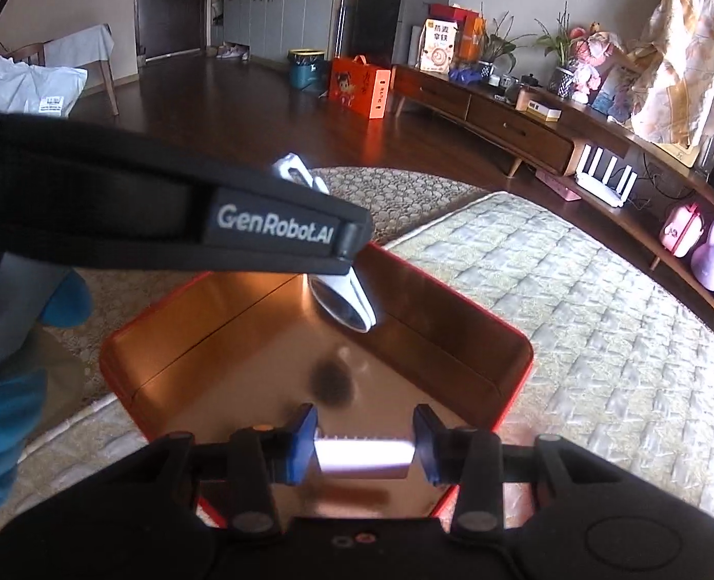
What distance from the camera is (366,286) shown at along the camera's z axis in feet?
0.915

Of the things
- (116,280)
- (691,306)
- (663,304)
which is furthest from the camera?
(691,306)

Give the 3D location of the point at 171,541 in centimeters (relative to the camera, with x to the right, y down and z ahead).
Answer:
(-2.9, 3.8, 4.4)

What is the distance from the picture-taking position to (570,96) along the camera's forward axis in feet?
4.583

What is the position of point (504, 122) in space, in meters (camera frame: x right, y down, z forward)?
(0.666, -0.782, 1.549)

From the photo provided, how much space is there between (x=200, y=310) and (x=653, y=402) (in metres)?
0.371

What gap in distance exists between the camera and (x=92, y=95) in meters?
2.740

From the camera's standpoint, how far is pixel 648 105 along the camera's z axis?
1097mm

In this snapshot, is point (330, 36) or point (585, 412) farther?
point (330, 36)

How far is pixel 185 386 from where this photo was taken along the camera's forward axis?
0.226m

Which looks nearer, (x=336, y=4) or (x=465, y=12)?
(x=465, y=12)

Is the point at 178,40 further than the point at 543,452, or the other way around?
the point at 178,40

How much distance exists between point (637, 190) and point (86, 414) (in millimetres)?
1953

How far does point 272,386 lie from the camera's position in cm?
23.7

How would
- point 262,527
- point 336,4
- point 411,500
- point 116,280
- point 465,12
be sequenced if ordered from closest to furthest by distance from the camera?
point 262,527 < point 411,500 < point 116,280 < point 465,12 < point 336,4

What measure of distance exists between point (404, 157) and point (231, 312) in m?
1.625

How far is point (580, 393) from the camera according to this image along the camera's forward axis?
0.835 feet

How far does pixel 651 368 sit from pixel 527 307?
14.4cm

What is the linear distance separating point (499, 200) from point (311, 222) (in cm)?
41.6

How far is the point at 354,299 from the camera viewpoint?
21.2 centimetres

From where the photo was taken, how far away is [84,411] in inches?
8.10

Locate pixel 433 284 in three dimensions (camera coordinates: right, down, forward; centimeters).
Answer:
(4.8, -0.4, 23.6)

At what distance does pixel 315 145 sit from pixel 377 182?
1.427 meters
